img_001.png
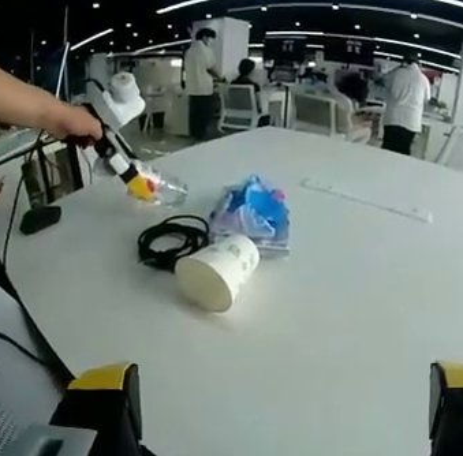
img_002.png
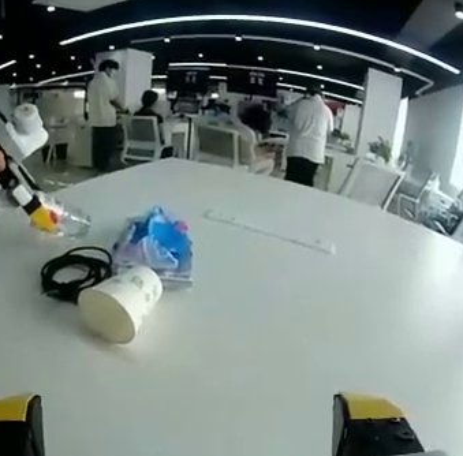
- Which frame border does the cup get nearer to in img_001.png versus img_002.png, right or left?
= right
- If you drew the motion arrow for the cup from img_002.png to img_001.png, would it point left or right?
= right
